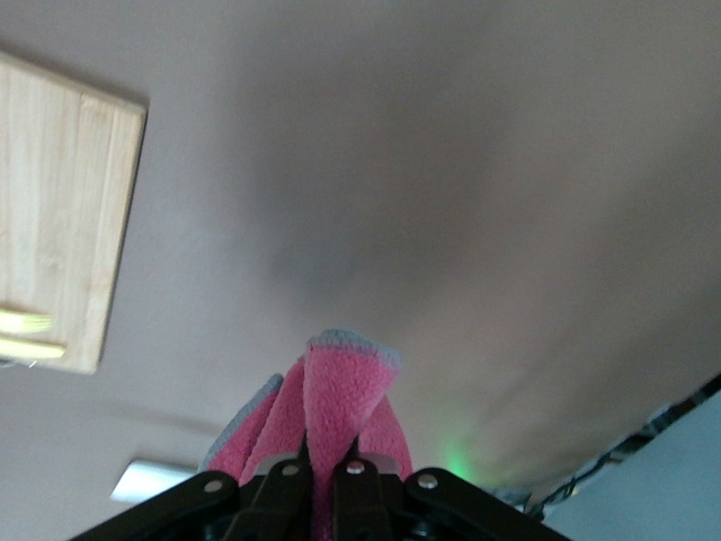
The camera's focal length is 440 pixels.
viewer distance to the point at x=78, y=121: 32 cm.
camera range to the point at x=197, y=367: 53 cm.
depth of the point at x=194, y=68: 33 cm.
